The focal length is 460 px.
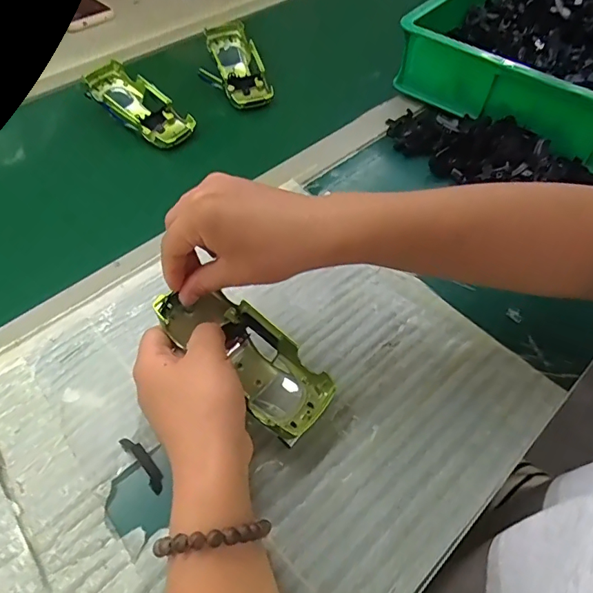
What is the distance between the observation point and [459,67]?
49.6 cm

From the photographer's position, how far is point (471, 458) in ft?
1.030

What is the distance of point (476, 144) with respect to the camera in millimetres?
477

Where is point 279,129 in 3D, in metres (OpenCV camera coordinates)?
(-0.064, -0.633, 1.757)

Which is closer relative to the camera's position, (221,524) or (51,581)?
(221,524)

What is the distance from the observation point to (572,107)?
0.453 m

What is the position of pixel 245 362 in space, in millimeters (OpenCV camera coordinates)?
(-37, 48, 338)

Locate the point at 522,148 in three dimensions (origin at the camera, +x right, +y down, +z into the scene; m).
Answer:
(0.232, -0.152, 0.476)

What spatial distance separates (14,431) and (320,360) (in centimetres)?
22.1

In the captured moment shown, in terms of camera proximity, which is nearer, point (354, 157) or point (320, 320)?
point (320, 320)

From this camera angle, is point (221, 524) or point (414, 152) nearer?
point (221, 524)

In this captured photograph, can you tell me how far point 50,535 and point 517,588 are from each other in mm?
279

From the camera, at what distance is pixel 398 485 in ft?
0.995

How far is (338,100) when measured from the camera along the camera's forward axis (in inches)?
63.03

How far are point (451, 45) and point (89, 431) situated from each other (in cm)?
49.3

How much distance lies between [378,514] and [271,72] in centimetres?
159.5

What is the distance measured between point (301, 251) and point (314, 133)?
1.595 m

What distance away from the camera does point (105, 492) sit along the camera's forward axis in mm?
293

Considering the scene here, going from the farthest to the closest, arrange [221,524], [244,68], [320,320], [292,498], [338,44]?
[338,44] → [244,68] → [320,320] → [292,498] → [221,524]

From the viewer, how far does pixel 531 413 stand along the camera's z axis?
334 millimetres

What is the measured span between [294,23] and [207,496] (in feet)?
4.906

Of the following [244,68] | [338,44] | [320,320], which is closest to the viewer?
[320,320]

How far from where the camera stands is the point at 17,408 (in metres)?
0.326
